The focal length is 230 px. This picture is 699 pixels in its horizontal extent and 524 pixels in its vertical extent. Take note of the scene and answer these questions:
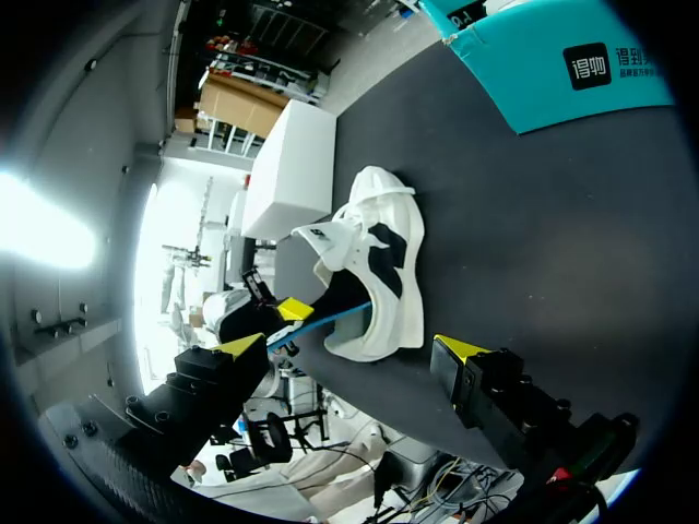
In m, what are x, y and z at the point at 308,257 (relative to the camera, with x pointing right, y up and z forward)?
(-0.110, 0.002, 0.595)

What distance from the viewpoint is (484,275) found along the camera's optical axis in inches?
9.09

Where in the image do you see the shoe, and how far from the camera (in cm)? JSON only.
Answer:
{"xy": [377, 274], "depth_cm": 26.9}

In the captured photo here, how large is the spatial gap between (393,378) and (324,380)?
0.731 ft

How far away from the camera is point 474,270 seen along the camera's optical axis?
24.2cm

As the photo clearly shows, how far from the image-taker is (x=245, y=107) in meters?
2.527

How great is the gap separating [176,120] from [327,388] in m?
5.131

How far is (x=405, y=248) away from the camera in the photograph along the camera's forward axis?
11.73 inches

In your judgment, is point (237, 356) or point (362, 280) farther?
point (362, 280)

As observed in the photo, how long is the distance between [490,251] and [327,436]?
7.459ft

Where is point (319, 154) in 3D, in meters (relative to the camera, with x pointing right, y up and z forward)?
(-0.076, 0.249, 0.517)

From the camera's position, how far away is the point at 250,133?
12.759ft

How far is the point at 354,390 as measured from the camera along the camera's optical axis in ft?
1.277

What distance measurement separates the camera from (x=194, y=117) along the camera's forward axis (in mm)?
3090

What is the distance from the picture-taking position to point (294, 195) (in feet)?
1.525

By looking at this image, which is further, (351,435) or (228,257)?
(228,257)

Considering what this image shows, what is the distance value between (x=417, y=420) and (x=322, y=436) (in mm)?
2033

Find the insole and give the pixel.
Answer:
[333,319]

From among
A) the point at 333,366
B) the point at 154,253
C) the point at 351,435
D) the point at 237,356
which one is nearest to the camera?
the point at 237,356
